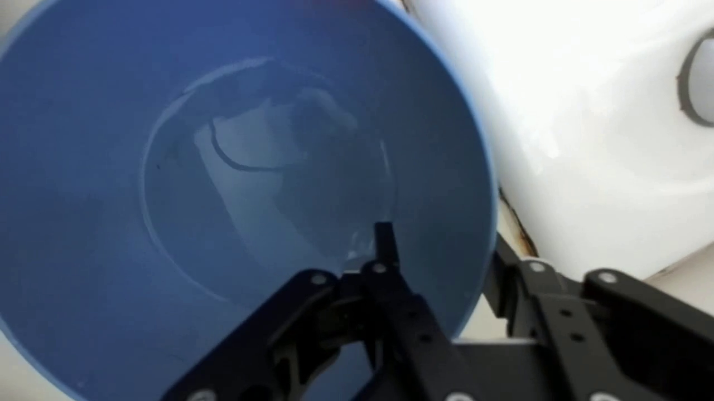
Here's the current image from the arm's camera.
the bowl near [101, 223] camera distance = 165 mm.
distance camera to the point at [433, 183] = 168 mm.
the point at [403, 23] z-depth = 120 mm.
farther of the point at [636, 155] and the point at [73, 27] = The point at [636, 155].
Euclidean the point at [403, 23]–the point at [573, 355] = 96 mm.
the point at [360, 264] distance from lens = 201 mm.
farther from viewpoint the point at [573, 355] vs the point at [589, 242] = The point at [589, 242].
